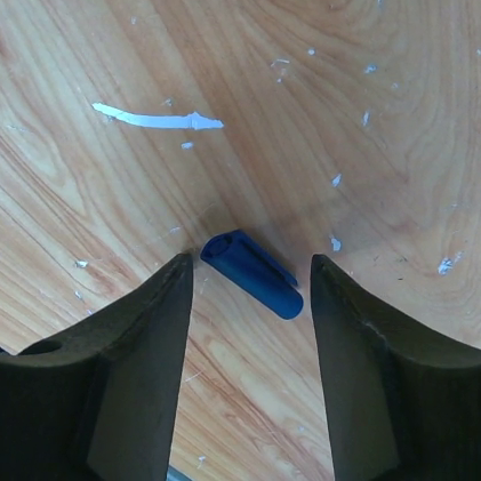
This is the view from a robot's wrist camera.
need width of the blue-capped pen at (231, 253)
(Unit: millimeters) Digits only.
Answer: 14
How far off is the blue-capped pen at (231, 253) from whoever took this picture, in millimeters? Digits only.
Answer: 141
